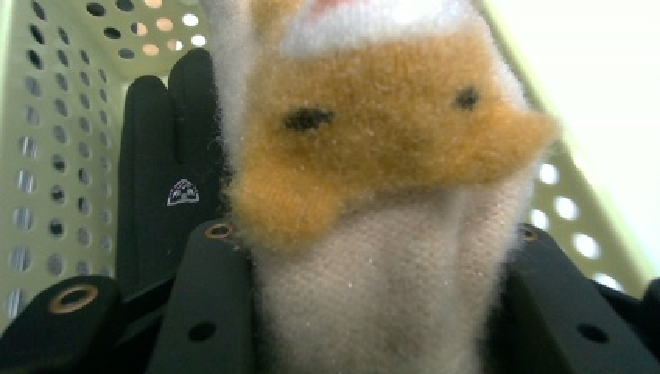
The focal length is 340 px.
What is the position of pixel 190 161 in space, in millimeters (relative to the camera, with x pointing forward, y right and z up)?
(172, -71, 13)

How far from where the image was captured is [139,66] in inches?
8.68

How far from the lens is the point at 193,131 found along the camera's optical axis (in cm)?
18.1

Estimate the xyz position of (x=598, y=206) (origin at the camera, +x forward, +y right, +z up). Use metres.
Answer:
(0.121, 0.097, -0.007)

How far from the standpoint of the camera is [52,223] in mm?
138

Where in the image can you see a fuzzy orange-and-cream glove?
(374, 131)

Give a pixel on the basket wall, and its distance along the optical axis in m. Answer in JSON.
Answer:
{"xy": [49, 156], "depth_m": 0.146}

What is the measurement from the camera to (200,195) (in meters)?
0.164

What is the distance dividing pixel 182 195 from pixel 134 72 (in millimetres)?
115

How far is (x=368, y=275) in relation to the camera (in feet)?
0.203

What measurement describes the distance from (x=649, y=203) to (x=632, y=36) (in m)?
0.143

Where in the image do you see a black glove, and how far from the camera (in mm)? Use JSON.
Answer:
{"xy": [159, 178], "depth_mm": 167}

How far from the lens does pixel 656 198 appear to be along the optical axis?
0.212m

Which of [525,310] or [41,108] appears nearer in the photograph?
[525,310]

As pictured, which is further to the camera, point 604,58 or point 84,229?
point 604,58

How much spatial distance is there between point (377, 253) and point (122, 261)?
0.146 m

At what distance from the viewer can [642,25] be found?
0.268m

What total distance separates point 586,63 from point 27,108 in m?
0.342

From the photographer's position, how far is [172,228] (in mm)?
156

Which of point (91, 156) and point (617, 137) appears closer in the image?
point (91, 156)
